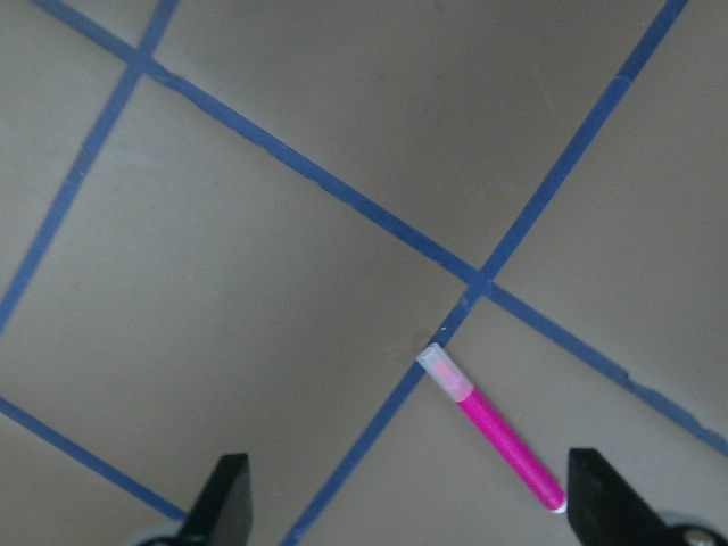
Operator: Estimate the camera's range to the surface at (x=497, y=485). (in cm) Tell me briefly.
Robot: The surface at (x=497, y=485) lies at roughly 33.6 centimeters from the camera.
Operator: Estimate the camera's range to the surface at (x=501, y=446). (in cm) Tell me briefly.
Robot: The surface at (x=501, y=446) lies at roughly 32.2 centimeters from the camera.
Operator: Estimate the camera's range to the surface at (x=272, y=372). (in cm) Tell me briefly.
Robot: The surface at (x=272, y=372) lies at roughly 33.1 centimeters from the camera.
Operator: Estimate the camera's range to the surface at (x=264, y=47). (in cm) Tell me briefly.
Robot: The surface at (x=264, y=47) lies at roughly 29.8 centimeters from the camera.
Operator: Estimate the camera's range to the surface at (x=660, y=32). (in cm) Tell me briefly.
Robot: The surface at (x=660, y=32) lies at roughly 28.5 centimeters from the camera.
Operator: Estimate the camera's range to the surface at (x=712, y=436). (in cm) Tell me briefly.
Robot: The surface at (x=712, y=436) lies at roughly 32.2 centimeters from the camera.
